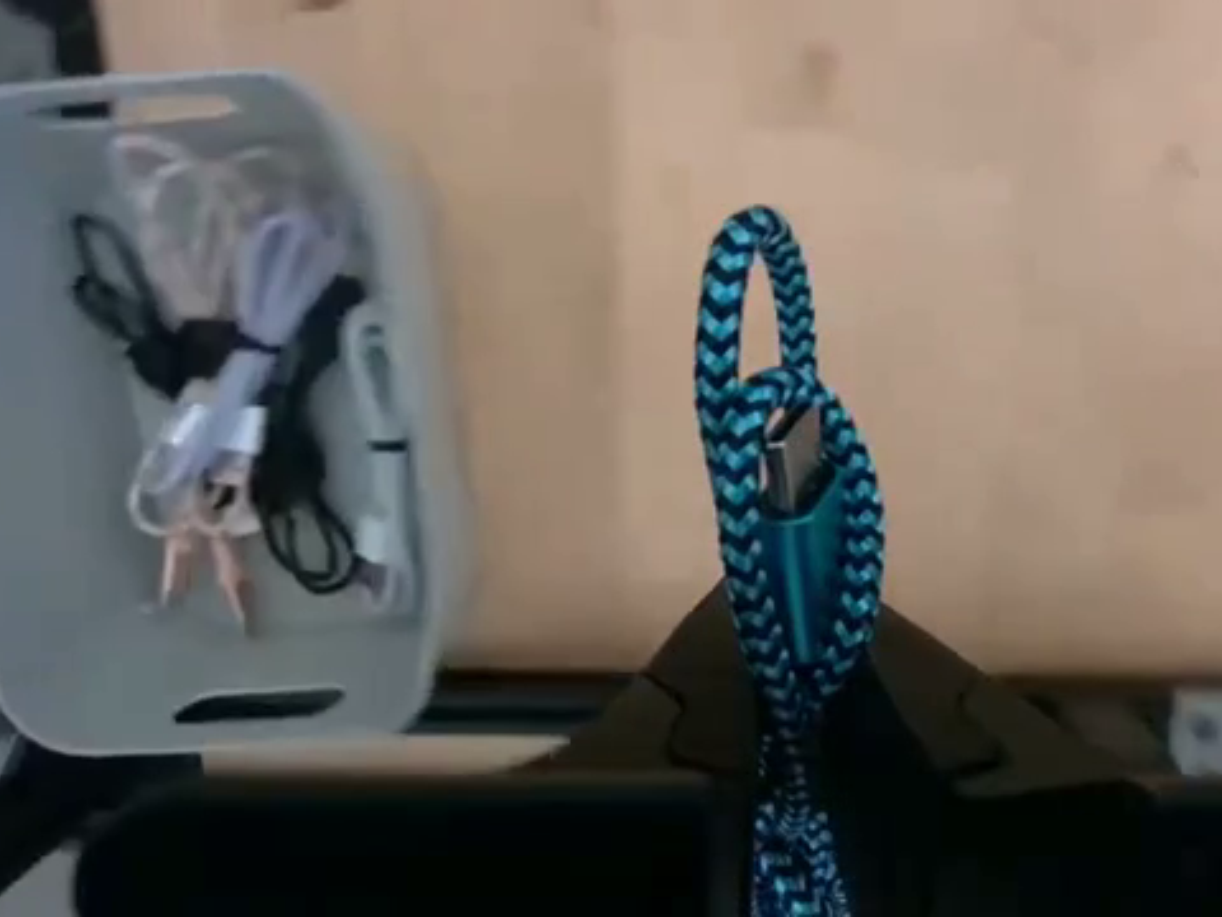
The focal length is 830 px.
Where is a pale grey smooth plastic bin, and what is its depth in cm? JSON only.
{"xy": [26, 408], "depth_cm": 27.1}
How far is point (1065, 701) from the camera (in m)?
0.32
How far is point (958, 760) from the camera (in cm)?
6.0
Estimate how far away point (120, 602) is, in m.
0.29
